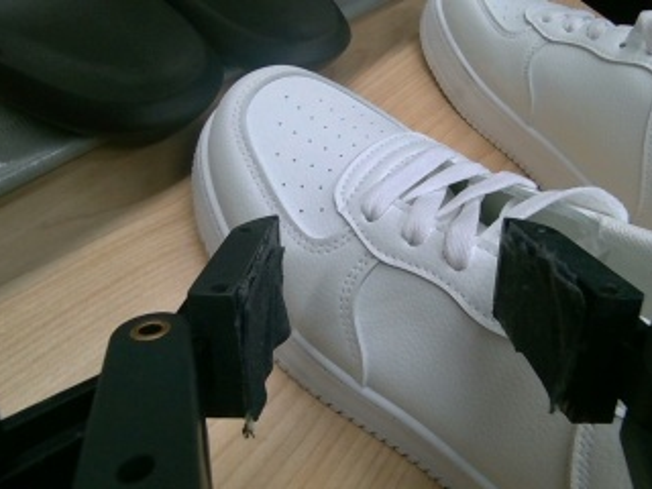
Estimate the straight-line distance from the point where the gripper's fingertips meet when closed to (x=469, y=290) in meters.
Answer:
0.029

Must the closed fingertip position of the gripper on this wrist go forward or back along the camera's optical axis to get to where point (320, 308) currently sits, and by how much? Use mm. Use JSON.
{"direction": "forward", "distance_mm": 43}

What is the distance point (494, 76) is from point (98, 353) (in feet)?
0.854

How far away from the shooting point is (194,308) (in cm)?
7.4

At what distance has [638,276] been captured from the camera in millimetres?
118

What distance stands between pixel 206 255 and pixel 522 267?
5.61 inches

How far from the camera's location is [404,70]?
0.306m

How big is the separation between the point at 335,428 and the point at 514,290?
0.354 feet

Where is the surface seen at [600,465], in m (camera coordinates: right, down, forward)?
(0.063, 0.051, 0.097)

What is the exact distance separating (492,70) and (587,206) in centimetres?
17.5

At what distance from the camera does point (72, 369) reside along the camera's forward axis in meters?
0.163

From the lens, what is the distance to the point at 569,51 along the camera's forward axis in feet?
0.800

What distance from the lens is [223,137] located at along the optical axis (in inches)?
6.95

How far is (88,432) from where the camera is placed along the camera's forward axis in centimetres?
5.2

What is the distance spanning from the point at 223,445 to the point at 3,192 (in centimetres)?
13.6

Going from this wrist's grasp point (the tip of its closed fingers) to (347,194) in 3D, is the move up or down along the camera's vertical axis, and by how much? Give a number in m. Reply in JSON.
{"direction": "up", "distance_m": 0.020}

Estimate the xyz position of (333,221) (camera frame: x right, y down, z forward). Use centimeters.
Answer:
(0.3, -0.8, 15.5)

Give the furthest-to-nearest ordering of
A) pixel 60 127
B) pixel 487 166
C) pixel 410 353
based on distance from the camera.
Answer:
pixel 487 166 > pixel 60 127 > pixel 410 353

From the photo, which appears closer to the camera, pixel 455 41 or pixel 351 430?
pixel 351 430

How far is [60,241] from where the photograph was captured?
0.185 meters

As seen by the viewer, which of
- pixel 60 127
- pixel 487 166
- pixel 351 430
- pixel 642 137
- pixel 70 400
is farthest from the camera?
pixel 487 166

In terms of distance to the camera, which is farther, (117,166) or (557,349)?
(117,166)

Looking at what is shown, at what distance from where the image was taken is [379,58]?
30.6cm

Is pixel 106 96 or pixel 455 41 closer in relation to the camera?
pixel 106 96

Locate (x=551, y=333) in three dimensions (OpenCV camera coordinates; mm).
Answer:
(42, 17, 80)

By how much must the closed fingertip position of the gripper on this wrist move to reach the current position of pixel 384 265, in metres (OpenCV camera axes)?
(0.004, 0.005, 0.034)

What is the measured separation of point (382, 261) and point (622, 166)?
0.173 meters
